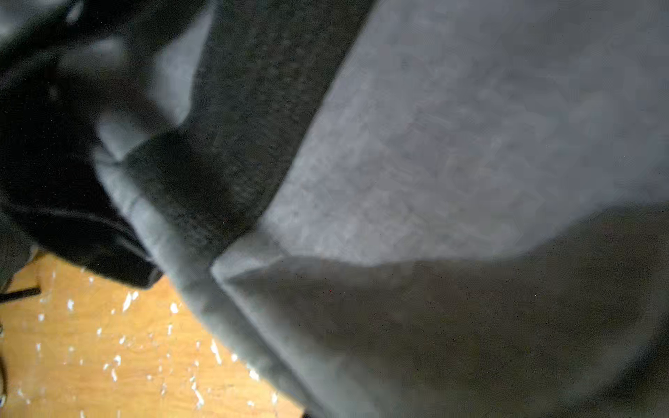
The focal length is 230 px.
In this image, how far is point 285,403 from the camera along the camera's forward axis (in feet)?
0.369

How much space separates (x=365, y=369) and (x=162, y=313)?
0.431 ft

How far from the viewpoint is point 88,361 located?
17.6 cm

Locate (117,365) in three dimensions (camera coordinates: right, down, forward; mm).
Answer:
(-151, 102, 163)

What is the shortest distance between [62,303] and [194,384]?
0.484 ft

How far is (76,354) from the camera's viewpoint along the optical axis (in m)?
0.182

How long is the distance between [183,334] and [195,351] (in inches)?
0.47

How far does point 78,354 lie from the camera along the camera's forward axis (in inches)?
7.11

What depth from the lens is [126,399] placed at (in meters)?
0.160

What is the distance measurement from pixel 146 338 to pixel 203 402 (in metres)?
0.055

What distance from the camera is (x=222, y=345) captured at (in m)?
0.126

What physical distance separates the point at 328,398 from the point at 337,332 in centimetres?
2.9

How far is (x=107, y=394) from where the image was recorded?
0.168m

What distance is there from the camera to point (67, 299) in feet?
0.604

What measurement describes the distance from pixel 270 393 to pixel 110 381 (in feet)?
0.463

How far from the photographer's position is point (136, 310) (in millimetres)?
153

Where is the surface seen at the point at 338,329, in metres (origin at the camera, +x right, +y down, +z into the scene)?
(0.002, 0.044, 0.091)

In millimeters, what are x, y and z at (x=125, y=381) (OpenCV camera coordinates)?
(-143, 111, 160)

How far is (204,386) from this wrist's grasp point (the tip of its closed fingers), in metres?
0.094
